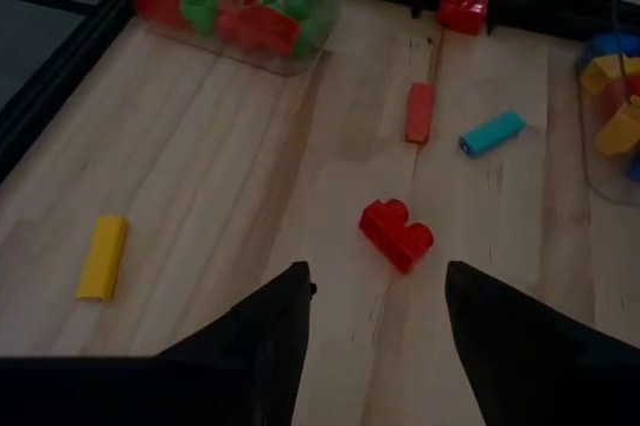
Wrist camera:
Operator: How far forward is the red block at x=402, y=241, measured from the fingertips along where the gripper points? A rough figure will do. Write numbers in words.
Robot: two hundred four millimetres
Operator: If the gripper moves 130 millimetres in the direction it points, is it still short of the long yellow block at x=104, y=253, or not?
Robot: yes
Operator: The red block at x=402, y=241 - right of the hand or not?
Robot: yes
